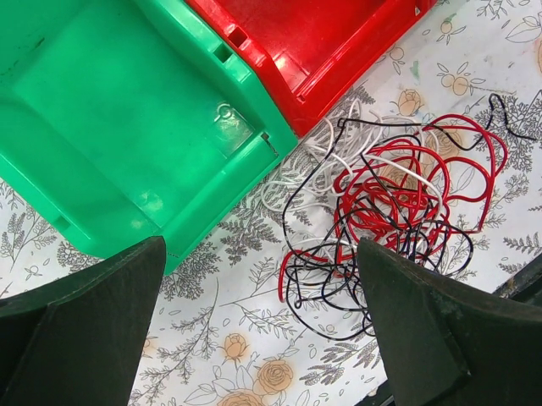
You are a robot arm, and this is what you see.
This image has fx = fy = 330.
> Compute the lateral displacement of the green tray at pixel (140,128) from the center of the fingertips.
A) right by 8.5 centimeters B) left by 8.5 centimeters
B
> What advance is still needed to bring the fingertips level with the green tray?
A) 10.6 centimeters B) 6.6 centimeters
A
